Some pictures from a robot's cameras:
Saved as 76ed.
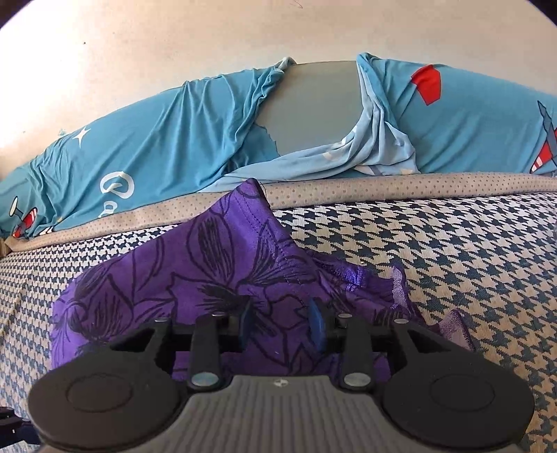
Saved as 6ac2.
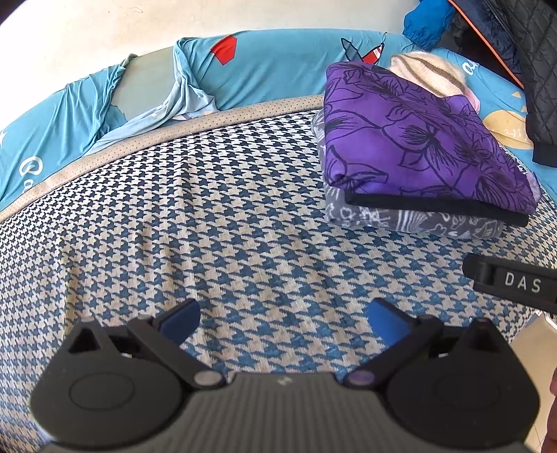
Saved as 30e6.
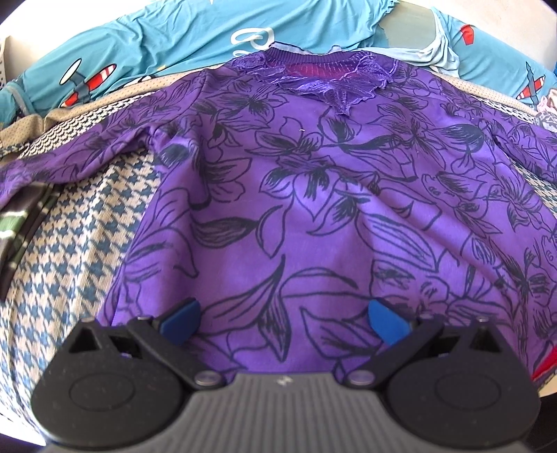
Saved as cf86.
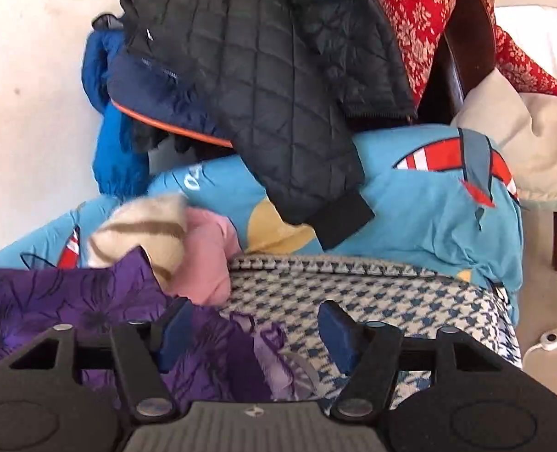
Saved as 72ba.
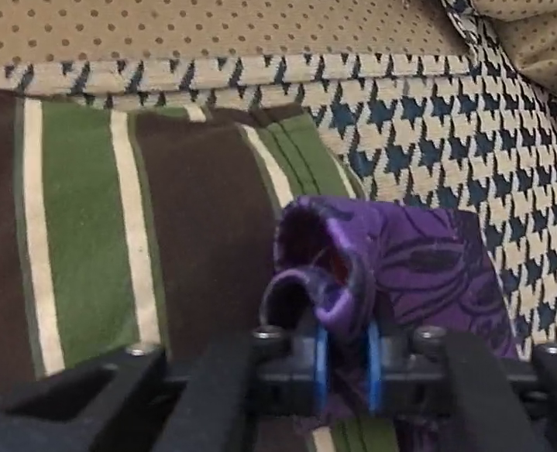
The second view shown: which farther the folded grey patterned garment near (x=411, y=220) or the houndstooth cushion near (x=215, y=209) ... the houndstooth cushion
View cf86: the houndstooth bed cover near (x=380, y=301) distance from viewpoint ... 13.9 inches
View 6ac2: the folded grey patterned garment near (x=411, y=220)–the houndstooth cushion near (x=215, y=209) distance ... 9.0 inches
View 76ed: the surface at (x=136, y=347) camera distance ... 2.8 inches
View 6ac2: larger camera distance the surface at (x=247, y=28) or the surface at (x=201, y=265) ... the surface at (x=247, y=28)
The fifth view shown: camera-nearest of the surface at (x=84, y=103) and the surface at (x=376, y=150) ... the surface at (x=84, y=103)
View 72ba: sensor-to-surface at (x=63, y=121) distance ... 6.5 inches
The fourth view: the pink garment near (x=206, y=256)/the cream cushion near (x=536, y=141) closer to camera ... the cream cushion
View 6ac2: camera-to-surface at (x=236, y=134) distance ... 16.1 inches
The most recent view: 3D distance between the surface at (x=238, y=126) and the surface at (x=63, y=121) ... 2.4 inches
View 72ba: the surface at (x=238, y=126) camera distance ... 7.8 inches
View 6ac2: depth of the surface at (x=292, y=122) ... 17.2 inches
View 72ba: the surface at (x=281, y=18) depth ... 9.9 inches
